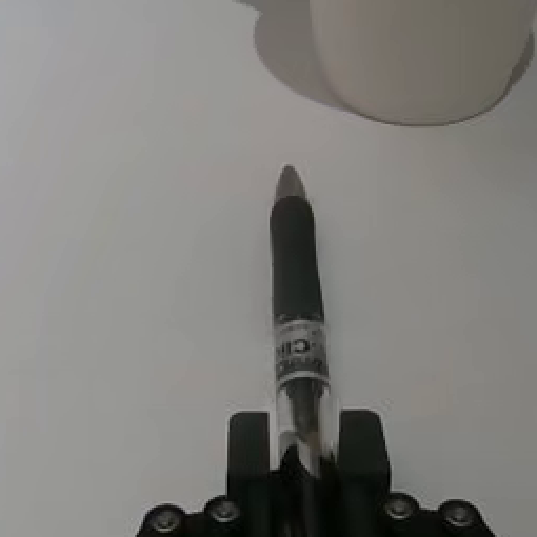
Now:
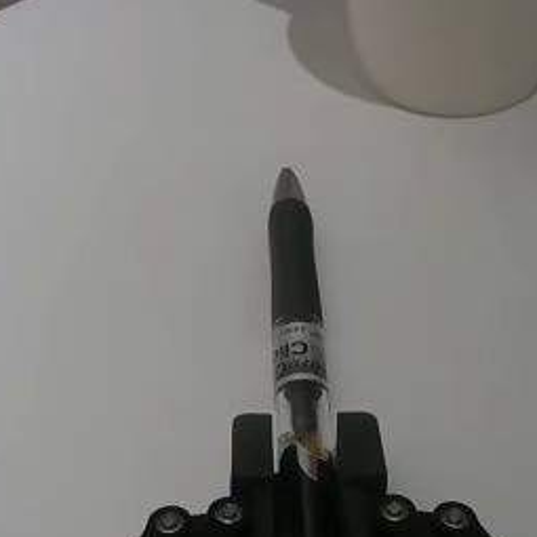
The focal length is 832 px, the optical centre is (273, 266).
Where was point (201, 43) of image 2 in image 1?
[169, 39]
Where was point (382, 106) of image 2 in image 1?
[346, 111]
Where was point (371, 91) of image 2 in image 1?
[337, 95]
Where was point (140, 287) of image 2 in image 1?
[86, 291]
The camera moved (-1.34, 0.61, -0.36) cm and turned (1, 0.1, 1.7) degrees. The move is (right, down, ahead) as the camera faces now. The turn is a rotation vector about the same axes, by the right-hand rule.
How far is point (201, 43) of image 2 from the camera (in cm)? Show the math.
In image 1: (169, 39)
Lens distortion: small
Corrected for the turn = (169, 39) rotated by (-1, -0.1, -1.7) degrees = (162, 58)
Parallax in x = 162 - 201 = -39 px
Pixels from centre = 162 - 273 = -111 px
Depth = (focal length · move right - pixels from centre · move ahead) / parallax = (832 · (-1.34) - (-111) · (-0.36)) / (-39) = (-1114.88 - 39.96) / (-39) = -1154.84 / (-39) = 29.6 cm
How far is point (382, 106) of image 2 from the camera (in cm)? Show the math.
In image 1: (346, 111)
Lens distortion: small
Corrected for the turn = (346, 111) rotated by (-1, -0.1, -1.7) degrees = (340, 124)
Parallax in x = 340 - 382 = -42 px
Pixels from centre = 340 - 273 = 67 px
Depth = (focal length · move right - pixels from centre · move ahead) / parallax = (832 · (-1.34) - 67 · (-0.36)) / (-42) = (-1114.88 - (-24.12)) / (-42) = -1090.76 / (-42) = 26.0 cm
